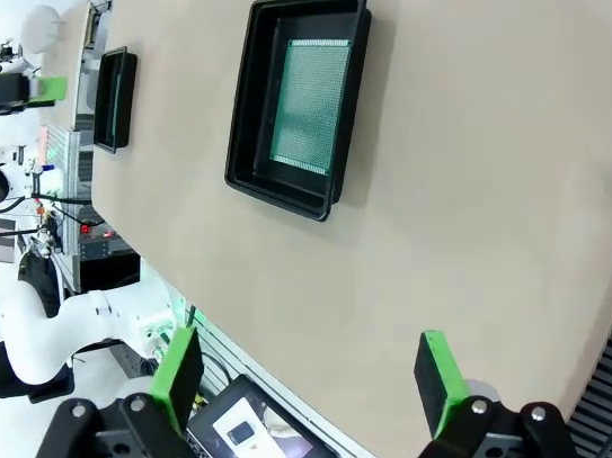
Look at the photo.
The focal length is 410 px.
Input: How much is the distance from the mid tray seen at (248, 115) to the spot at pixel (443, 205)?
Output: 0.212 m
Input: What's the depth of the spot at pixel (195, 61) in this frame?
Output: 0.484 m
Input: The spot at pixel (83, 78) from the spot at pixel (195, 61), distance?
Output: 1.591 m
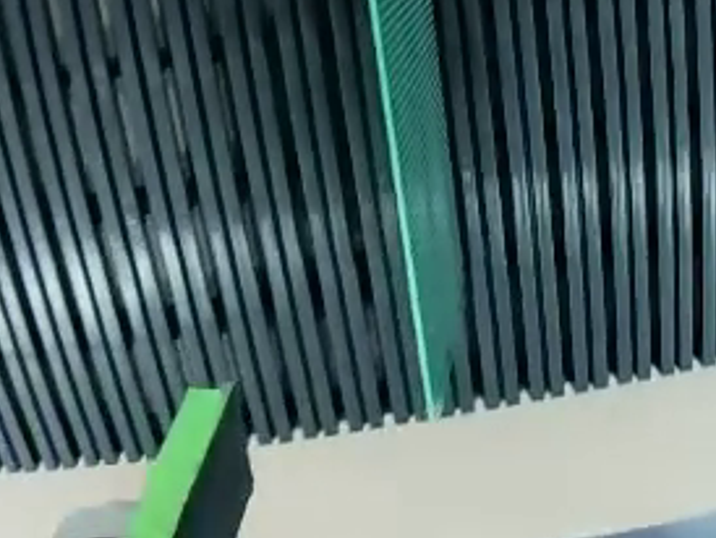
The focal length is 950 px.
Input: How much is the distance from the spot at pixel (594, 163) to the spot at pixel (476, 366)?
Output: 0.081 m
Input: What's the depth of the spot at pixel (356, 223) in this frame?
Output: 0.294 m
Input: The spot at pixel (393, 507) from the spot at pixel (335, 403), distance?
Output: 0.066 m
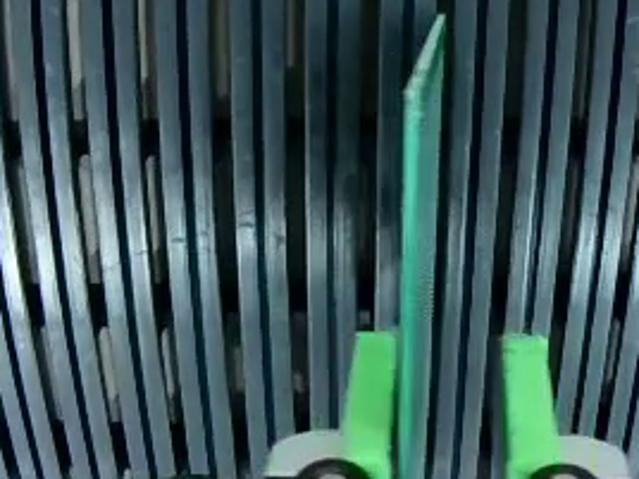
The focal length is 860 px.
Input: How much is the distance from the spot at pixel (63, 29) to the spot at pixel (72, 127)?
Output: 0.022 m
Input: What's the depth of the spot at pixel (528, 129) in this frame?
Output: 0.185 m
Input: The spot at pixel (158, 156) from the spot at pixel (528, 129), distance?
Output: 0.083 m
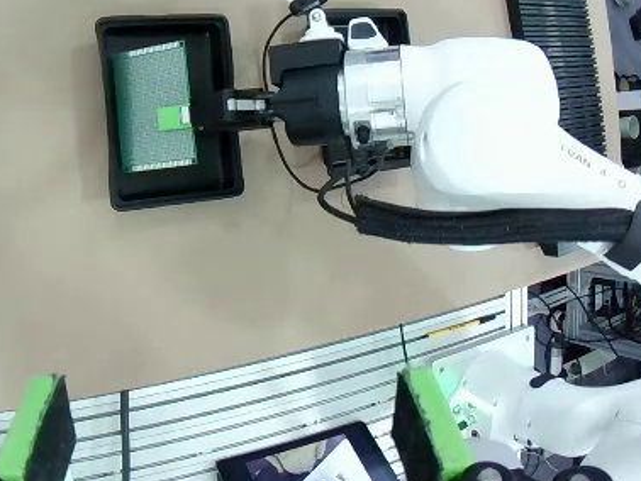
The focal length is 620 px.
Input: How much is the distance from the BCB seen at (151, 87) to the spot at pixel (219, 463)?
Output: 0.537 m
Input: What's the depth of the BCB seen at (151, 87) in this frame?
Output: 0.560 m
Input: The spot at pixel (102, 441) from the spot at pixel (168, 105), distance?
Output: 0.464 m
